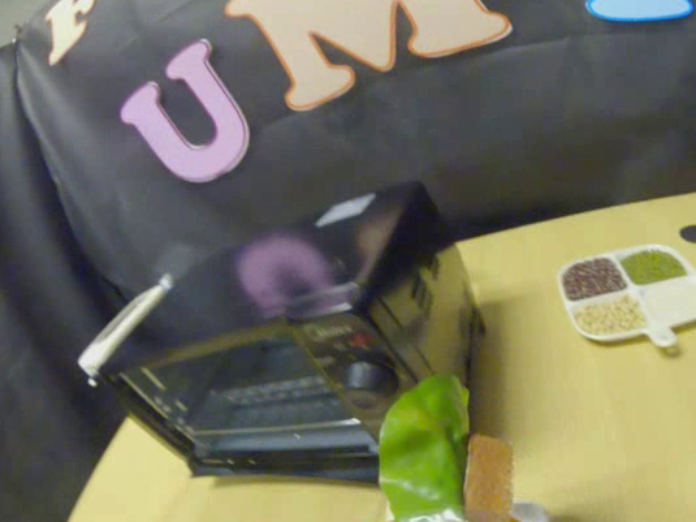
The Euclidean distance from the surface at (289, 275) to the surface at (264, 257) measures 8.9 centimeters.
The actual distance between the surface at (418, 484) and the surface at (682, 313) is close to 35.4 centimeters.
The z-distance from the camera to the surface at (207, 471) is 39.8 centimeters.
The camera sees the surface at (289, 275) at a depth of 32.0 centimeters.
